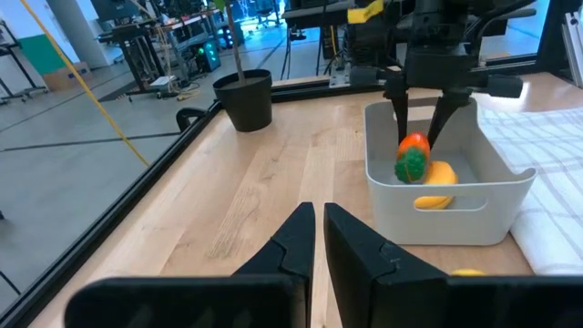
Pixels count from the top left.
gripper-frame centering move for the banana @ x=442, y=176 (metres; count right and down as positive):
0.15, 0.06
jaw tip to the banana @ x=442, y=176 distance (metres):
0.26
